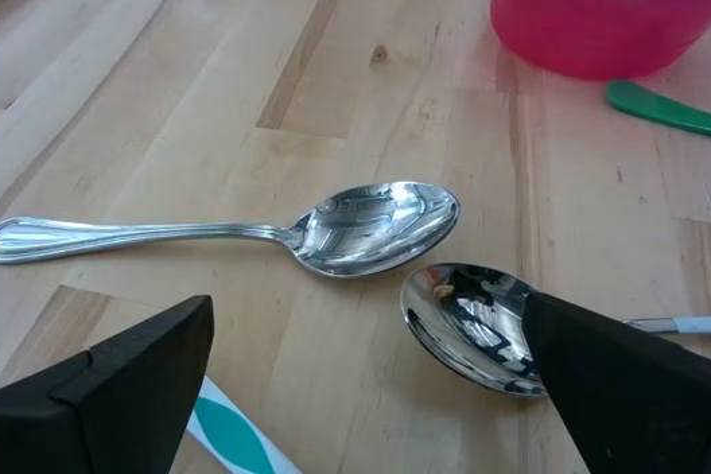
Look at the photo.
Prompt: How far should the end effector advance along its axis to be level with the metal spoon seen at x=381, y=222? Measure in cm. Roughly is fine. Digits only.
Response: 5

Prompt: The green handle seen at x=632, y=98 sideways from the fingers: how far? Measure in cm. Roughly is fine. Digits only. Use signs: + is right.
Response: 13

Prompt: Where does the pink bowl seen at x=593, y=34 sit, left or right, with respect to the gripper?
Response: right

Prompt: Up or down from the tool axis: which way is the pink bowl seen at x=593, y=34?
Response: up

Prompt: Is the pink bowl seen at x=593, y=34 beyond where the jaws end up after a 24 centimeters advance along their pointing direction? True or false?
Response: False

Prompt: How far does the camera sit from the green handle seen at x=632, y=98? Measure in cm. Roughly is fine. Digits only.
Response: 21

